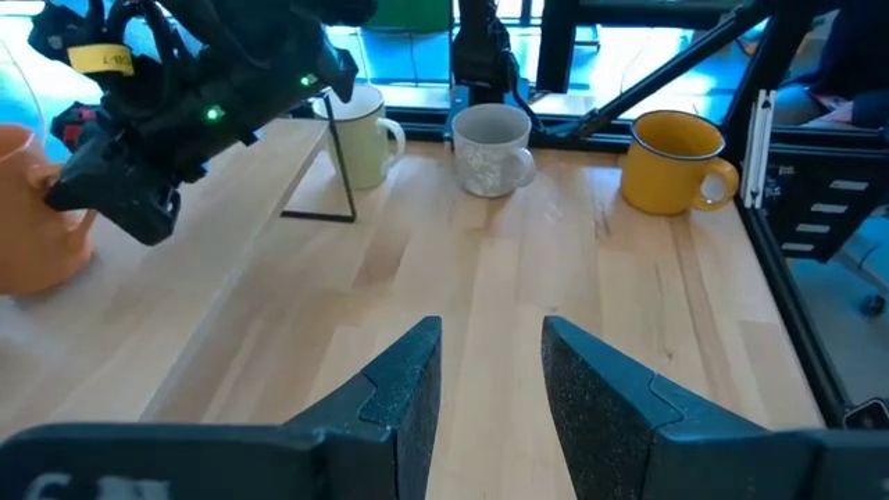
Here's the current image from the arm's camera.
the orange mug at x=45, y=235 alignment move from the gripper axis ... 30 cm to the left, then 4 cm down
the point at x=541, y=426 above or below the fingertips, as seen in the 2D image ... below
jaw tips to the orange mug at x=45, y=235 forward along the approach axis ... 20 cm
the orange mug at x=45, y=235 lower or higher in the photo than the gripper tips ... higher
